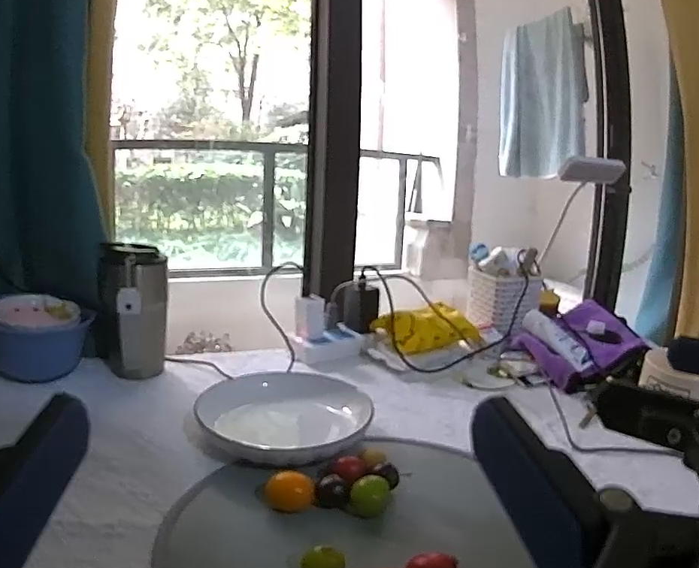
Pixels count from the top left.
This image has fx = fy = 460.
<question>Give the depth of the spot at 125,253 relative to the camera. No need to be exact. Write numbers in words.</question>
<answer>forty-eight centimetres</answer>
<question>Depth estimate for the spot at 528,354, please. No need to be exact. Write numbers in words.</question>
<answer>sixty-two centimetres</answer>
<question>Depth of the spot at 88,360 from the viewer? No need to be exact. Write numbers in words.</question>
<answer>fifty-five centimetres</answer>
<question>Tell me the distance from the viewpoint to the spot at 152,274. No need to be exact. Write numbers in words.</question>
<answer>fifty centimetres</answer>
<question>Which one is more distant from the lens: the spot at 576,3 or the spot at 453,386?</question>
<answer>the spot at 576,3</answer>
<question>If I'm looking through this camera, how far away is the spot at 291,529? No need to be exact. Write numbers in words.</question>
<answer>thirty-one centimetres</answer>
